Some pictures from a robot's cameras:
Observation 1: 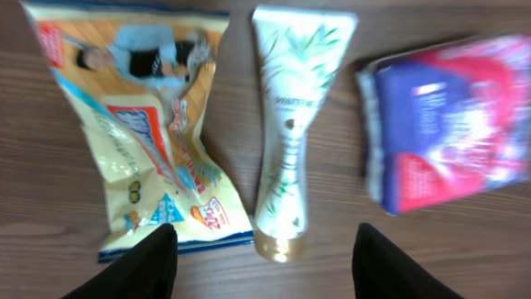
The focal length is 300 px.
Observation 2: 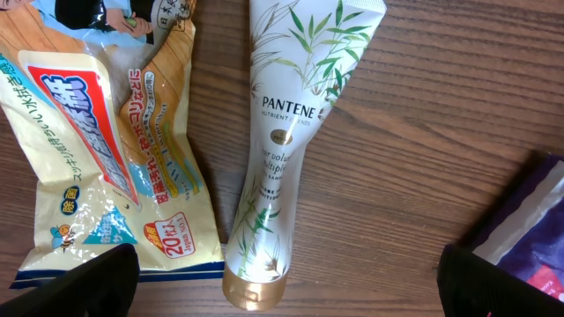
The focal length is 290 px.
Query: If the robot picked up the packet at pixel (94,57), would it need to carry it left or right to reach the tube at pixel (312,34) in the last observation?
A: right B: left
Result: A: right
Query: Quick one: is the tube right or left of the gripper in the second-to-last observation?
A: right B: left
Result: A: right
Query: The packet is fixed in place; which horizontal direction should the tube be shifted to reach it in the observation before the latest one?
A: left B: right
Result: B: right
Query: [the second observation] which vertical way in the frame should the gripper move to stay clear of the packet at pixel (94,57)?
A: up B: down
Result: B: down
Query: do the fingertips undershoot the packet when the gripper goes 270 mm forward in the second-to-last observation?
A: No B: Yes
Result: A: No
